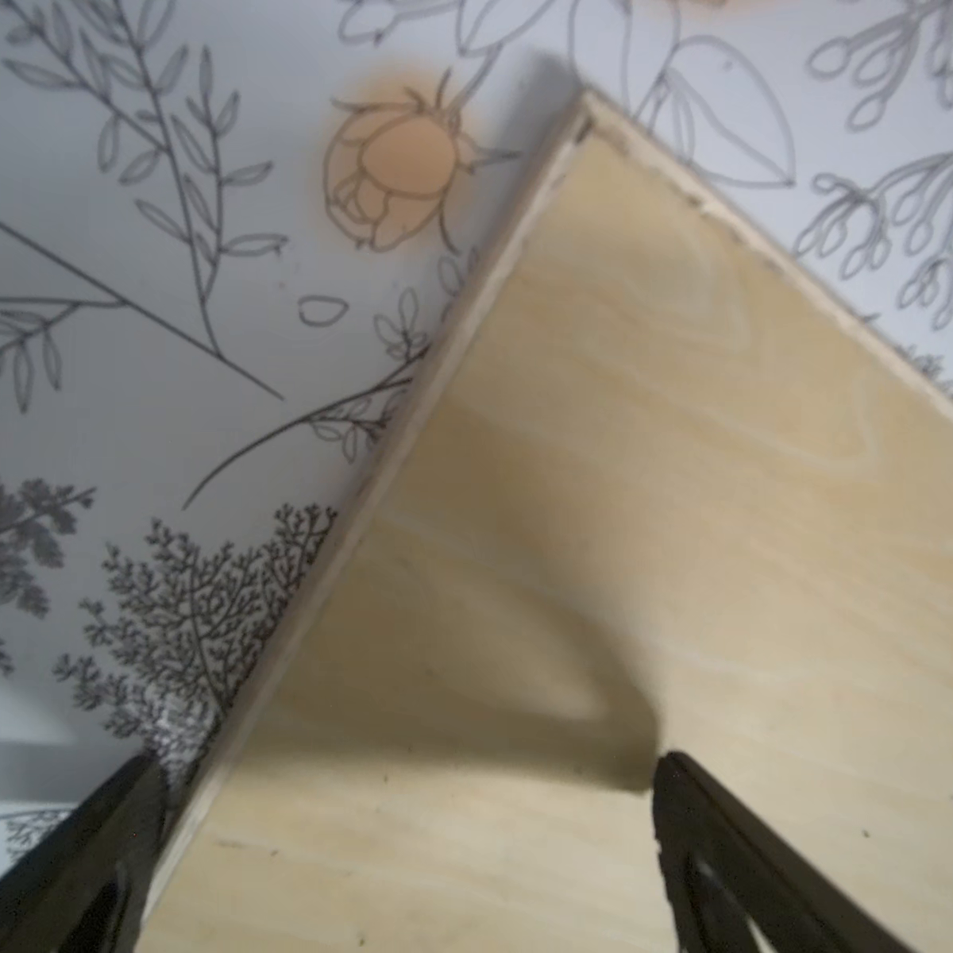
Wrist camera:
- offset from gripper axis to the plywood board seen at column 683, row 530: right 48 mm / up 38 mm
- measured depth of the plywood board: 92 mm
